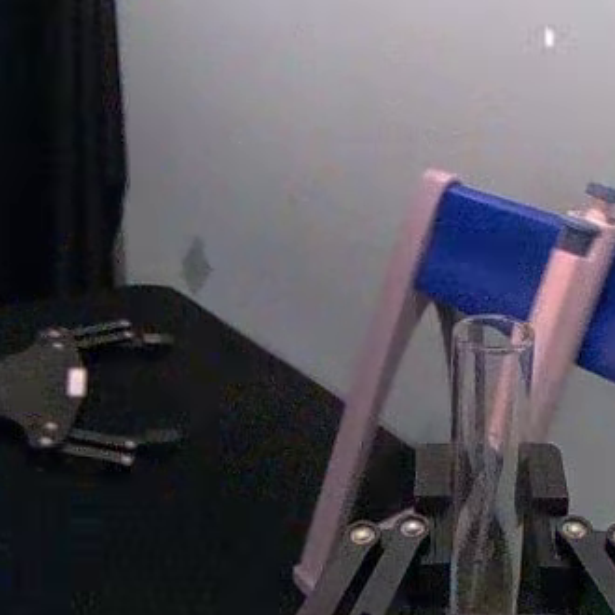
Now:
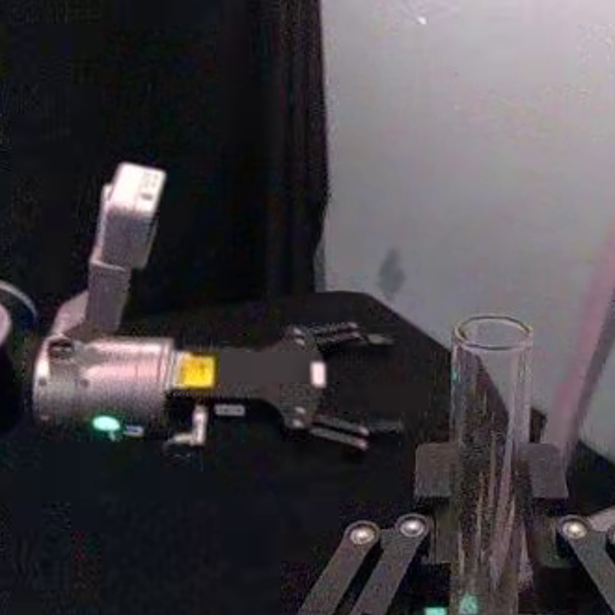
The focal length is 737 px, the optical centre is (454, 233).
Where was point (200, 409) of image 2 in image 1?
out of view
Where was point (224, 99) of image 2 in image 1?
out of view
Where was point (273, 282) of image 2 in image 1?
[63, 278]
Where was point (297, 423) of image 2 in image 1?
[45, 442]
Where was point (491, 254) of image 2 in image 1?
[298, 243]
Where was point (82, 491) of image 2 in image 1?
out of view
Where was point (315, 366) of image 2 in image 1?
[74, 373]
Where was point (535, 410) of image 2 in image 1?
[346, 408]
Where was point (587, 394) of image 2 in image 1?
[383, 390]
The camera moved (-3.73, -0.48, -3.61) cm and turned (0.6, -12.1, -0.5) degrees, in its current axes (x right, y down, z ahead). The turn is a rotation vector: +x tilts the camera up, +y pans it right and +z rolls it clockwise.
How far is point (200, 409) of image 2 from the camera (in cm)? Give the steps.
Match in image 1: out of view, so can't triangulate
Depth ≈ 46.4 cm
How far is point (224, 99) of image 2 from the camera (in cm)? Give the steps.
Match in image 1: out of view, so can't triangulate
Depth ≈ 107.4 cm
